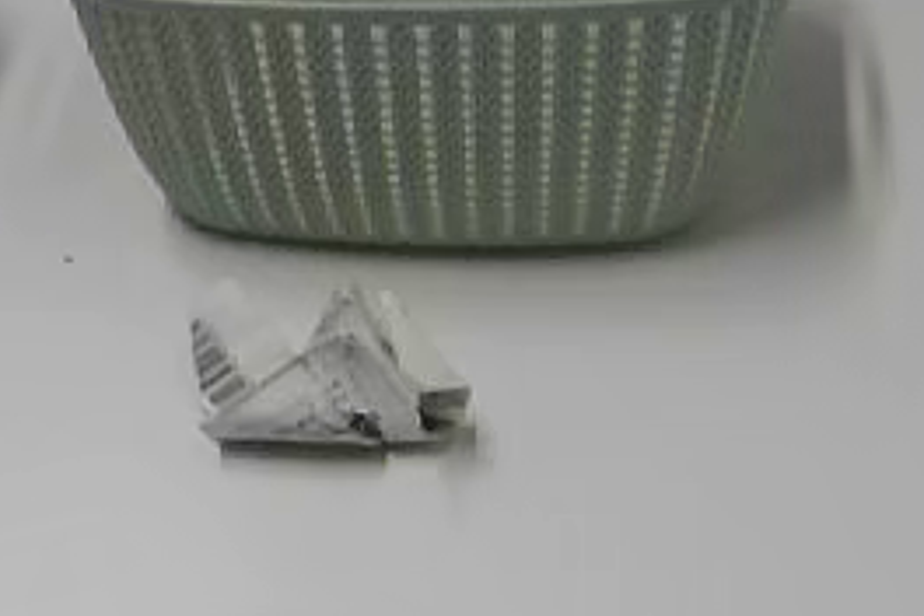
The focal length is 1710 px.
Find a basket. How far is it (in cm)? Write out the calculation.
Location: (390, 15)
Opposite edges: (82, 17), (775, 17)
Size in the image = 775 - 82 = 693 px
Physical size ~ 18.4 cm
Depth = focal length * physical size / size in the image = 1710 * 18.4 / 693 = 45.4 cm
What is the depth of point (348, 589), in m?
0.437
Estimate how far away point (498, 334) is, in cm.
49.1
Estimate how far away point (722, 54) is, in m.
0.449
